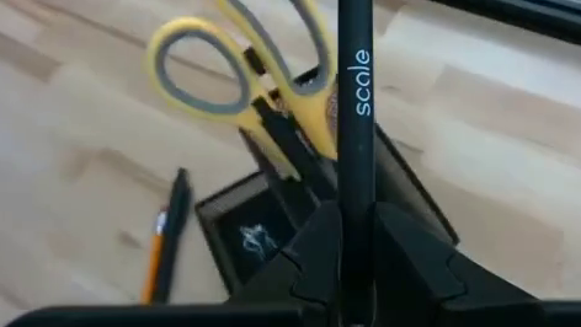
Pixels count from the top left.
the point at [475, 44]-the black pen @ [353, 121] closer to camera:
black pen @ [353, 121]
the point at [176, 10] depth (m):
0.383
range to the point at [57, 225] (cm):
31.2
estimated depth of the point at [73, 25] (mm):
405
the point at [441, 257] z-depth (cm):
7.2
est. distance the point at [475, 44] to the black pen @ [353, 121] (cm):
24.5
